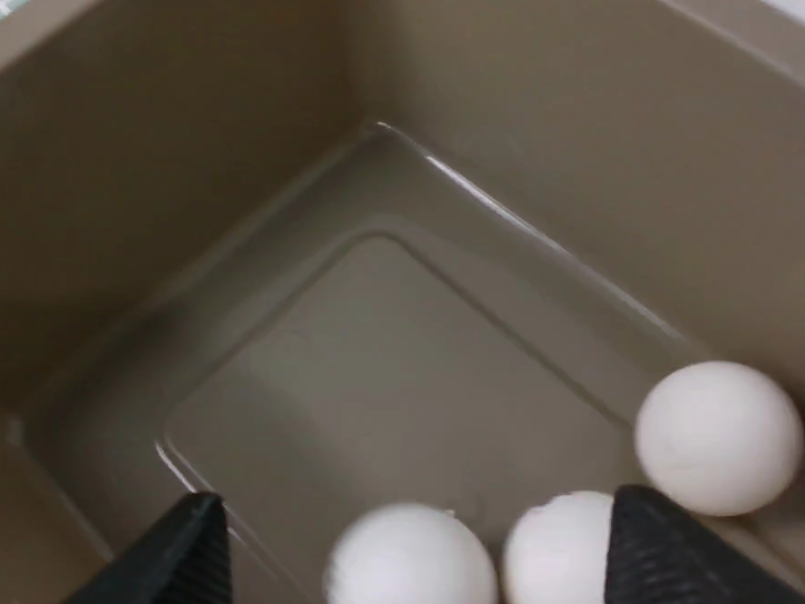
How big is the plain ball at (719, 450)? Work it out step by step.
Real size ≈ 3.8 cm
Opposite edges: (719, 361), (719, 515)
Size in the image = 515 - 361 = 154 px
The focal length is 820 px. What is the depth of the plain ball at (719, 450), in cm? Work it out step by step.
Depth = focal length · real size / size in the image = 820 · 3.8 / 154 = 20.2 cm
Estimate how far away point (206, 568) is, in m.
0.10
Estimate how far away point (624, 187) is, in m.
0.23
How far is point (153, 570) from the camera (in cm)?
9.0
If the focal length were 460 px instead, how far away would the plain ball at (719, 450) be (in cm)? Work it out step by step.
Depth = focal length · real size / size in the image = 460 · 3.8 / 154 = 11.4 cm
